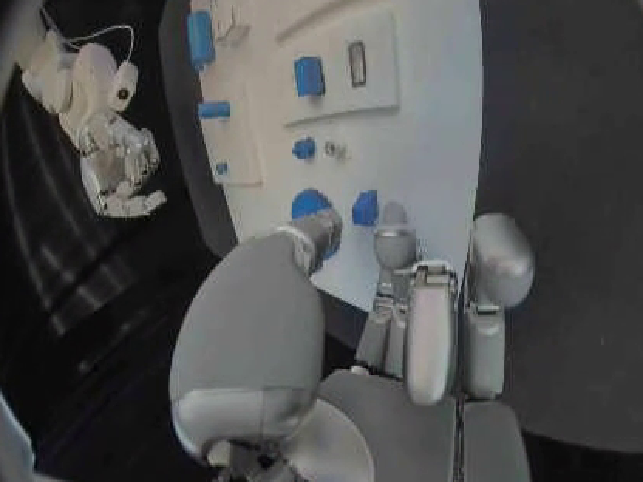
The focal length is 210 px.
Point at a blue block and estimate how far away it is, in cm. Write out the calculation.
Position in the image: (309, 70)
Opposite edges: (307, 57), (311, 95)
Apparent size = sqrt((311 - 307)^2 + (95 - 57)^2) = 38 px
Real size: about 2.4 cm
Distance = focal length * real size / apparent size = 210 * 2.4 / 38 = 13.3 cm
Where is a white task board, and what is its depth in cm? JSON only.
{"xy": [407, 121], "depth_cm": 12.1}
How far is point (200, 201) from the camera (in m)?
0.51
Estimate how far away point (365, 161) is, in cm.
15.4
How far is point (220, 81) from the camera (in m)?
0.23
